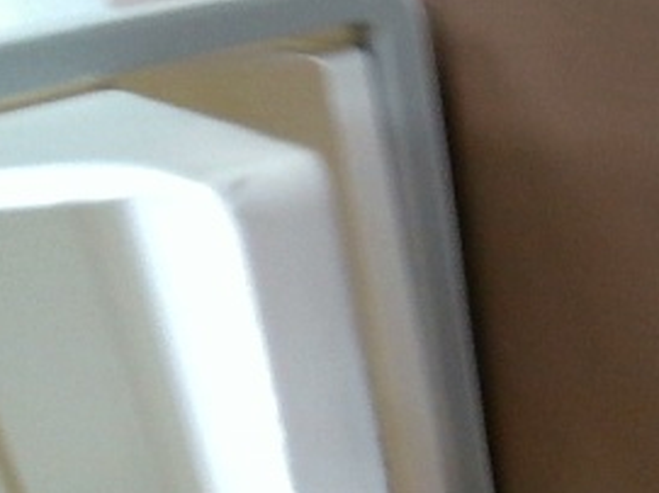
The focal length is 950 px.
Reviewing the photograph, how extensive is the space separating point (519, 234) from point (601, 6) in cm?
7.1

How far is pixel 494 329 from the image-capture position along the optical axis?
0.273 m

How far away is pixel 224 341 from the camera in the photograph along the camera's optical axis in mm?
251

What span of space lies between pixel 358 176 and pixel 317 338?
5.97 inches

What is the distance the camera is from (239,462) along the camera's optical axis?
0.860 ft

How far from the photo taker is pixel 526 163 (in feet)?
0.768

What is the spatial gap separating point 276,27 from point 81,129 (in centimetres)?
7.6

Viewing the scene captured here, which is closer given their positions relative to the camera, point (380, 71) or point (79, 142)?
point (79, 142)

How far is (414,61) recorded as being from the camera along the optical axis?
0.255m

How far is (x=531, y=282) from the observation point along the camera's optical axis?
246 mm

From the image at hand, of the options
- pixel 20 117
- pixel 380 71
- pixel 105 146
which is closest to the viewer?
pixel 105 146

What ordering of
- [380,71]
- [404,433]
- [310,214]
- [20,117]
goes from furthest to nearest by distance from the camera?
[404,433], [380,71], [20,117], [310,214]

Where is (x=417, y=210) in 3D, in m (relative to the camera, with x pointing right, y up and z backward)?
(0.025, 0.010, -0.267)

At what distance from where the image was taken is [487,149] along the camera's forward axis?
0.251m

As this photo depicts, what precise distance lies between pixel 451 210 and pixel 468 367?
0.050 meters

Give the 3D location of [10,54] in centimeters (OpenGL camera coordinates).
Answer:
(-6.8, 4.1, -21.9)

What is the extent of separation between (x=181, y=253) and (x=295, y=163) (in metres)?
0.131

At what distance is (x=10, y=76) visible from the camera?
21.9cm

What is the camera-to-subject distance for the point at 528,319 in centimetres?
25.2

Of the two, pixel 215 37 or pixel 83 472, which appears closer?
pixel 215 37

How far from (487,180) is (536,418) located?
6.9 cm

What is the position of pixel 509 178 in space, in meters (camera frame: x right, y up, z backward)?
(0.047, 0.018, -0.245)

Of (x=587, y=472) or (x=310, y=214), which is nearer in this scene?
(x=310, y=214)
